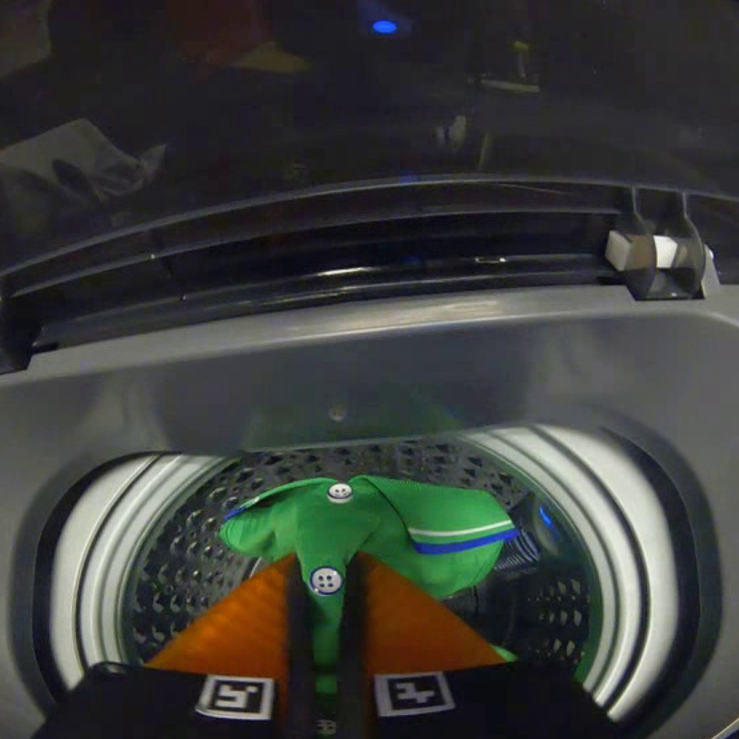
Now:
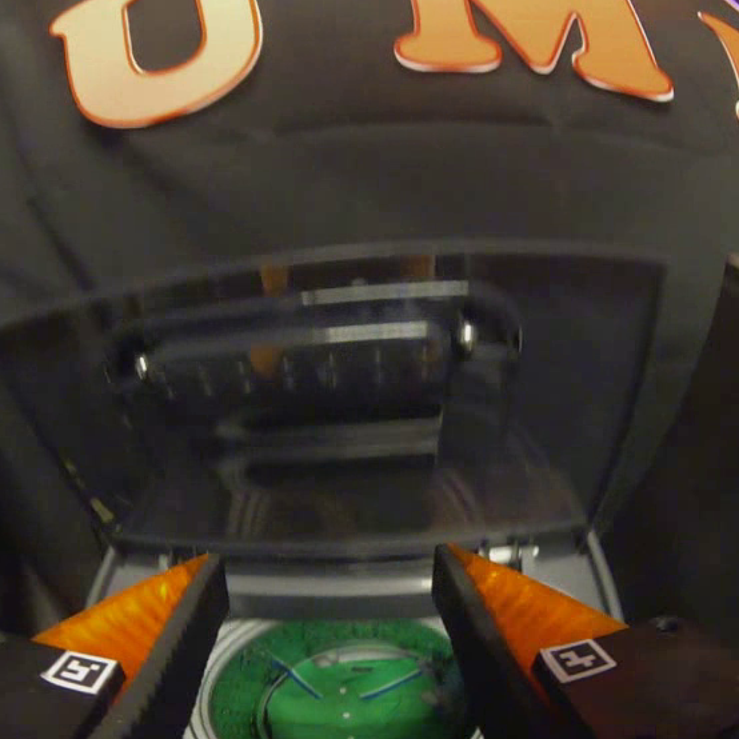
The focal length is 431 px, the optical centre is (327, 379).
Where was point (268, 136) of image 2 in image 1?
out of view
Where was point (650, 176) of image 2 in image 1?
out of view
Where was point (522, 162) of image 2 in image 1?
out of view
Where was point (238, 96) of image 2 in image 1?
out of view
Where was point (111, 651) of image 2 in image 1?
on the gripper
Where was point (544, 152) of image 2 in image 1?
out of view
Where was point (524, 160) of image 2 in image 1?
out of view
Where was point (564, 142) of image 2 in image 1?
out of view
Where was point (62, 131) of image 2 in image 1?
out of view
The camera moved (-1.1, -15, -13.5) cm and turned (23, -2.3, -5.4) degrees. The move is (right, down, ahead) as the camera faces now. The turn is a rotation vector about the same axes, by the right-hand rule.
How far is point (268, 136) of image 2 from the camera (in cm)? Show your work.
Same point in image 1: out of view, so can't triangulate
Estimated depth ≈ 42.6 cm
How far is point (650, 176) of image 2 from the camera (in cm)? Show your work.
Same point in image 1: out of view, so can't triangulate
Estimated depth ≈ 37.3 cm
